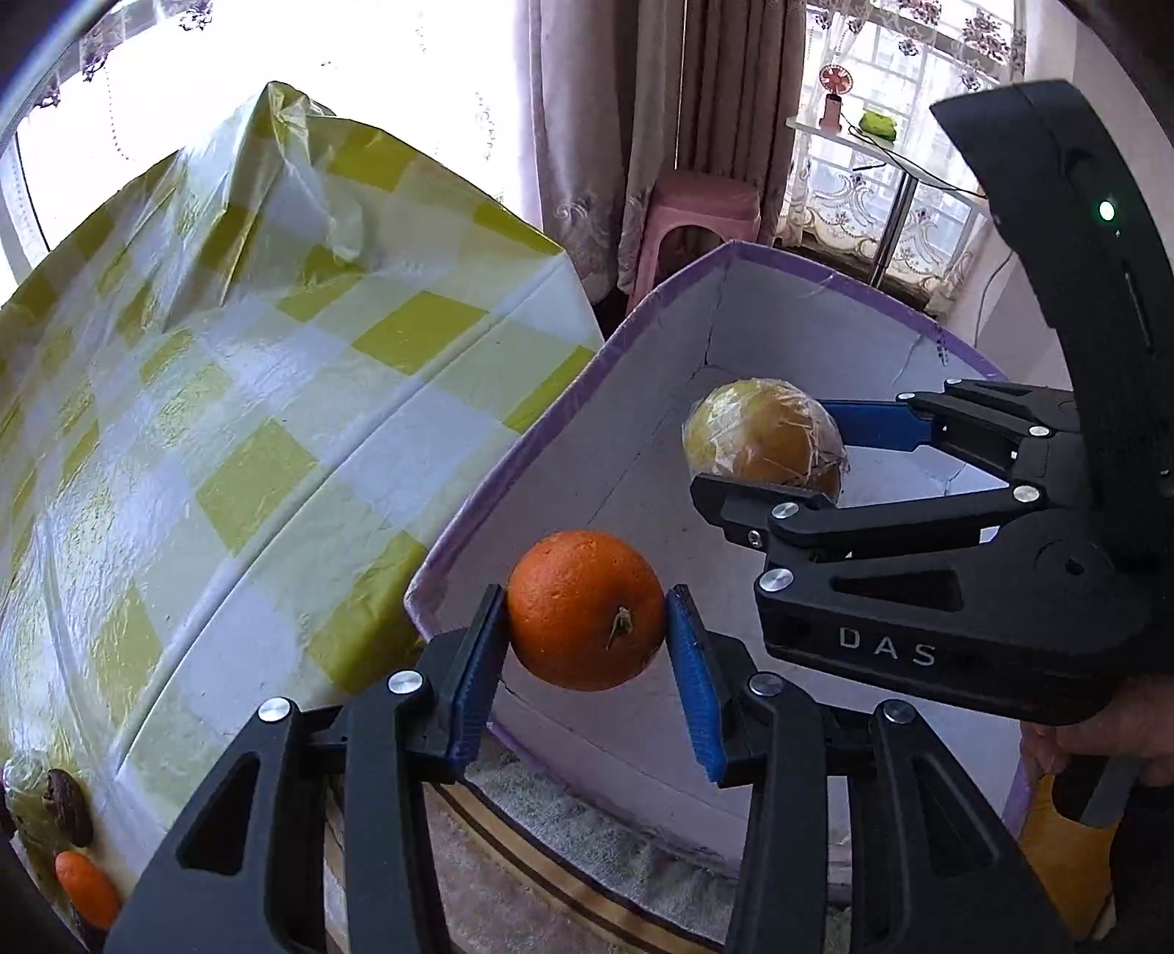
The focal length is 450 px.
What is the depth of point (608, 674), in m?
0.10
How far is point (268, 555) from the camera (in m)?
0.14
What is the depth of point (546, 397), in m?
0.18
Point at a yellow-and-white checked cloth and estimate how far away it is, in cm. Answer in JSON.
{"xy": [266, 369], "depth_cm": 20.1}
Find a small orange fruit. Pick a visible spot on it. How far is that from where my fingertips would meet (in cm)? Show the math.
Where the fingertips would meet: at (588, 604), depth: about 13.1 cm
Small orange fruit: at (585, 601), depth: about 10.2 cm
Forward = object depth - fingertip depth = 10.2 - 13.1 = -2.9 cm
Right of the fingertips: about -0.1 cm
Down from the fingertips: about -0.8 cm
Distance = sqrt(forward^2 + right^2 + down^2) = sqrt((-2.9)^2 + (-0.1)^2 + (-0.8)^2) = 3.0 cm
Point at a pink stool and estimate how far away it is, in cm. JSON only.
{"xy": [715, 203], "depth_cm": 89.8}
